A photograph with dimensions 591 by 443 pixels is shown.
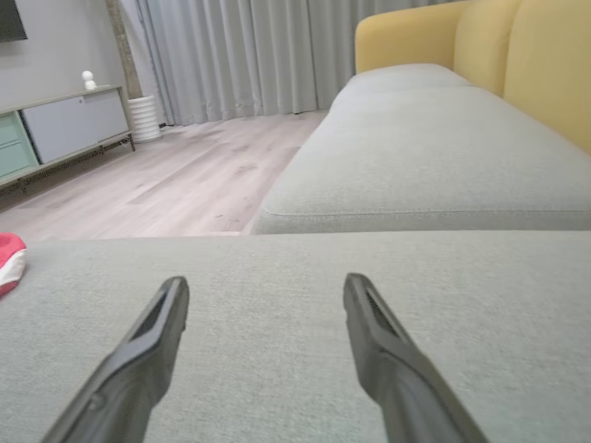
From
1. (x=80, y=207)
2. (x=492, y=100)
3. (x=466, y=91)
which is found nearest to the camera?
(x=492, y=100)

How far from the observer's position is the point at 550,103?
3.183 feet

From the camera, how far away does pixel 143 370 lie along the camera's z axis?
0.073 m

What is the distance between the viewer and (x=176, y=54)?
3776mm

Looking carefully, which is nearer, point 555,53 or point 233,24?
point 555,53

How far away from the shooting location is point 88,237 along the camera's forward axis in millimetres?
1473

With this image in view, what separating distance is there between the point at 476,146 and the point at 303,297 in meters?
0.517

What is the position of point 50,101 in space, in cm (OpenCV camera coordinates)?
(-148.2, -73.0, 223.8)

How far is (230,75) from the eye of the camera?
3774mm

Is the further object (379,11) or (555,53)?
(379,11)

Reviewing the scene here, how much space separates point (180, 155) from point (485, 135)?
2251 millimetres

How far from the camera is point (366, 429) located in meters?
0.188

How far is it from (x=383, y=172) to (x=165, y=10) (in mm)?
3798

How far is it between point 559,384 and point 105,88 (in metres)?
3.118

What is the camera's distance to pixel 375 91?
1.599m

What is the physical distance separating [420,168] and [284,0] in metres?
3.316

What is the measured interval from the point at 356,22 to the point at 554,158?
10.399 ft

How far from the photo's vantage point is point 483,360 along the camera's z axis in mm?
224

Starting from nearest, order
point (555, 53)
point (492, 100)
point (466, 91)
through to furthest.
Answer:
point (555, 53) → point (492, 100) → point (466, 91)

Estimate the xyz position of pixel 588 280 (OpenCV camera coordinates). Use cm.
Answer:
(21.6, 4.4, 29.4)

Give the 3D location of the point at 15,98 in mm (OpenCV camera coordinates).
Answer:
(-1807, -802, 2359)

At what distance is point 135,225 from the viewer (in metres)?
1.536

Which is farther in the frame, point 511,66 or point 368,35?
point 368,35
